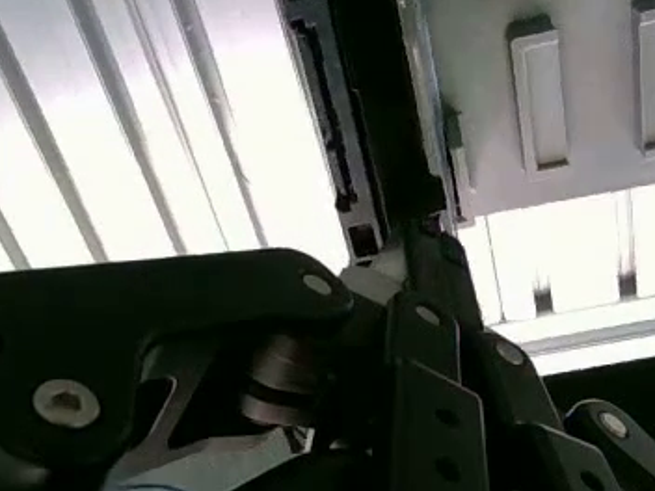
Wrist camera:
**Calculate the distance from the point at x=334, y=6 to the point at x=639, y=229. Measure in centimetres. Round it.**
23 cm

**Which is the more faraway one, the point at x=239, y=410 or the point at x=607, y=159?**
The point at x=607, y=159

**Checking: how far is the point at x=86, y=119 from my camera right now (centimetres)? Round it.**
33 cm

**Could you check if the point at x=157, y=84 is closer to the camera than 54 cm?**
Yes

**Give me the depth of the point at x=334, y=6. Measure in centimetres. Round it.**
14 cm

**Which is nearest the camera out of the point at x=631, y=38 and the point at x=639, y=229?**
The point at x=631, y=38

**how far the point at x=631, y=38 from the point at x=157, y=84
Measure in centimetres. Round it.**
19 cm

